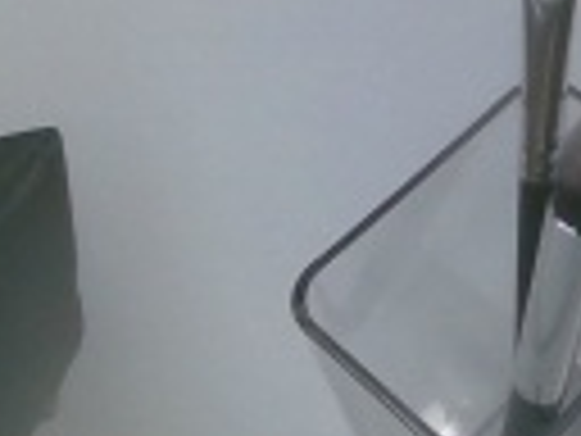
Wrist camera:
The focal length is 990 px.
the surface at (20,111) observed depth (m):
0.342
the surface at (43,124) distance from the surface at (20,111) (m):
0.012
true distance the surface at (247,338) to the surface at (524,202) (m):
0.121
